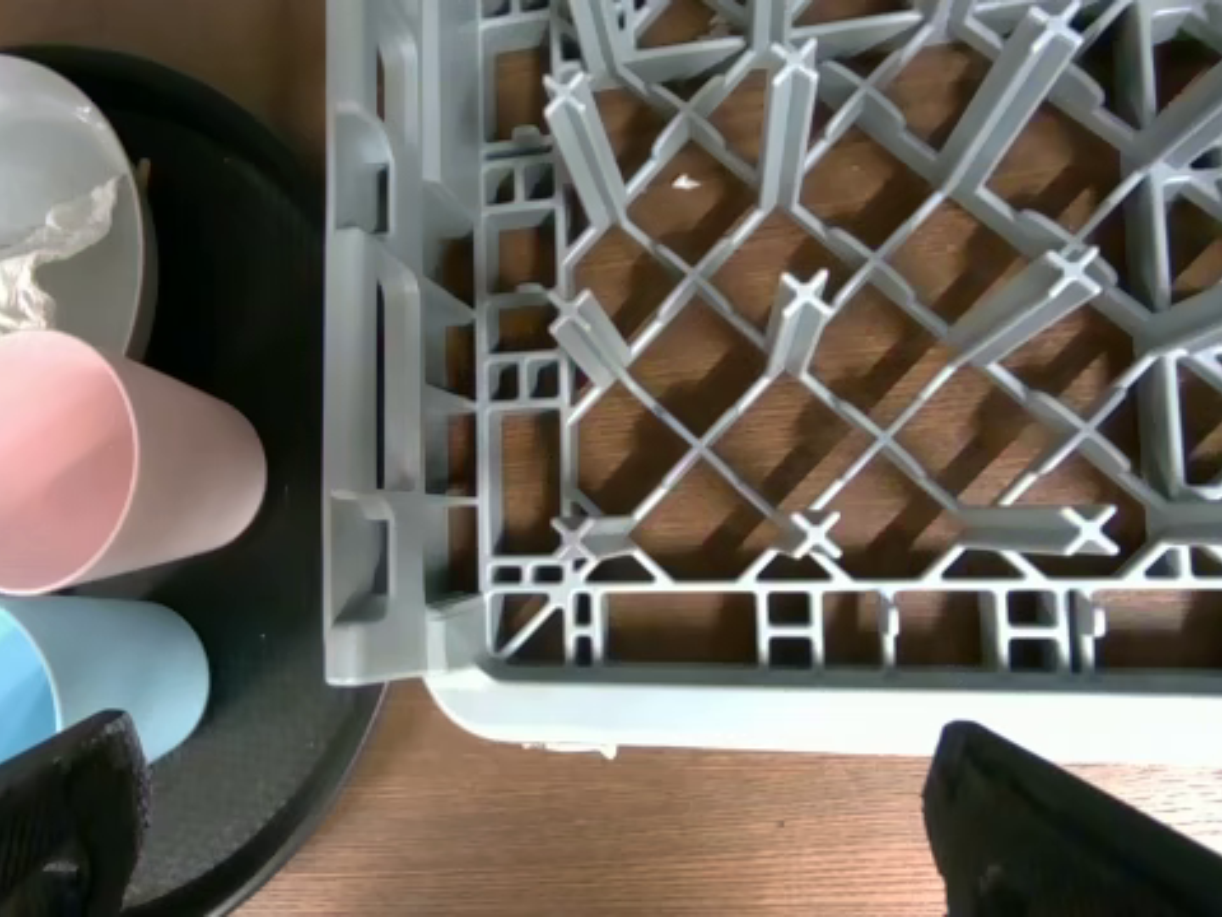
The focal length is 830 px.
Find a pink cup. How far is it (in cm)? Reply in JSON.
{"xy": [95, 469], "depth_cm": 27.6}
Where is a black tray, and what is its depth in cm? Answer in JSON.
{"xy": [248, 785], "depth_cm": 30.9}
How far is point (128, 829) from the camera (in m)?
0.09
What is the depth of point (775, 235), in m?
0.27
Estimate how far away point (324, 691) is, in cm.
30.4
